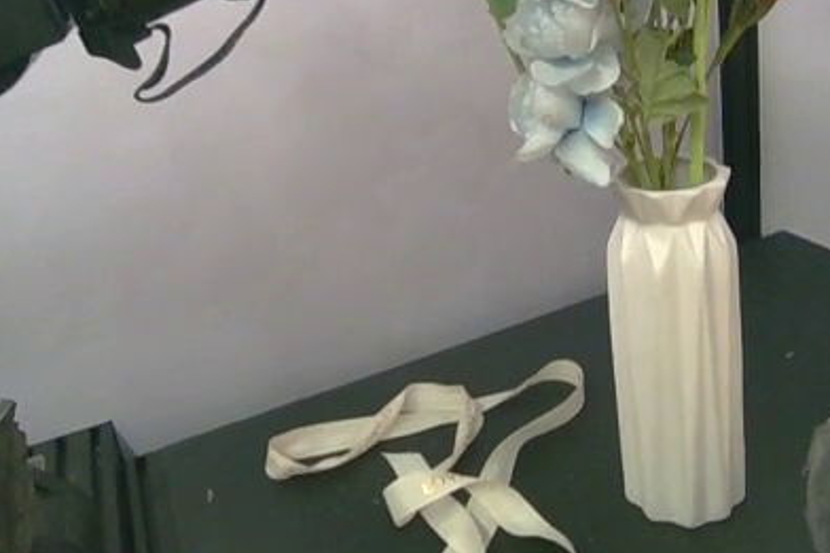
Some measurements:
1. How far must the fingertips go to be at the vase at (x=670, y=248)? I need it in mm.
426 mm
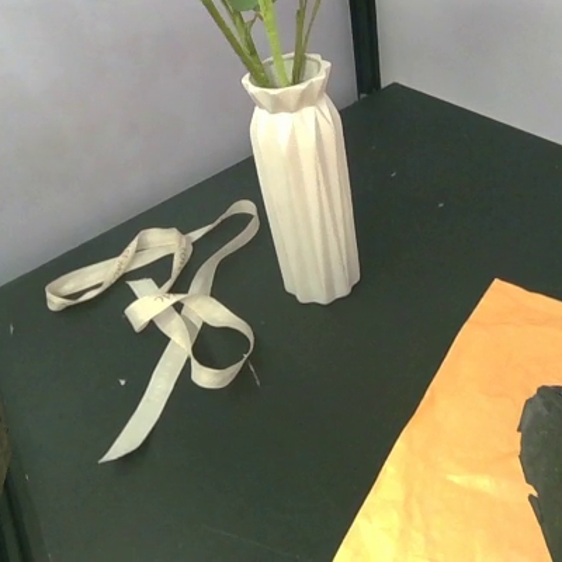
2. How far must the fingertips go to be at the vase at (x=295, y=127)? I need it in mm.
365 mm
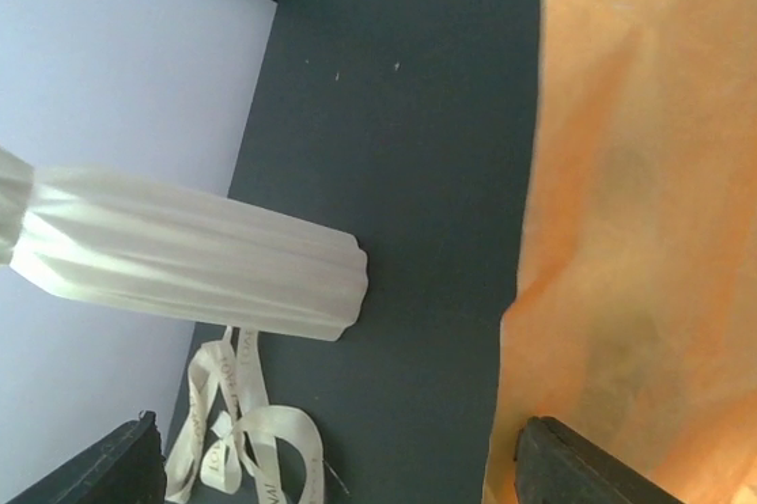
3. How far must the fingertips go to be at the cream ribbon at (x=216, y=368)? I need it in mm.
429 mm
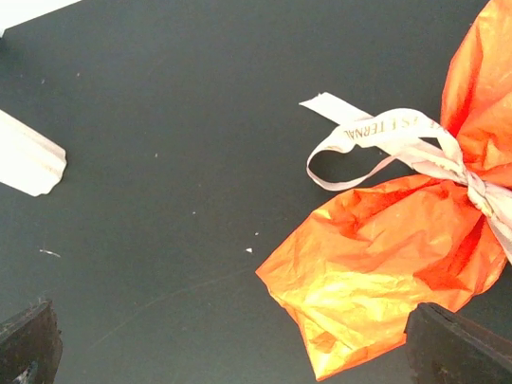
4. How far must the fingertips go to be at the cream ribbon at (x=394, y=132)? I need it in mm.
227 mm
